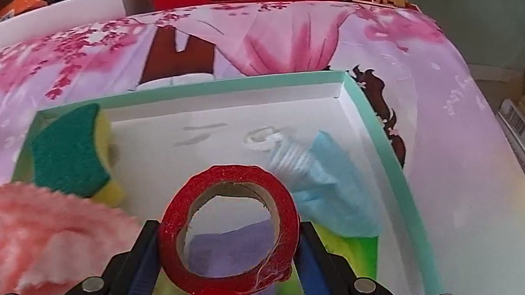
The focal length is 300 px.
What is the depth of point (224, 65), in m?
0.31
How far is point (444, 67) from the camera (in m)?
0.29
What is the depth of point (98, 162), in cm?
19.2
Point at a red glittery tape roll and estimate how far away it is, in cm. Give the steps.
Position in the image: (248, 182)
Opposite edges: (159, 232), (298, 232)
Size in pixels = 298 - 159 = 139 px
Physical size: about 5.3 cm
Depth = focal length * physical size / size in pixels = 300 * 5.3 / 139 = 11.4 cm
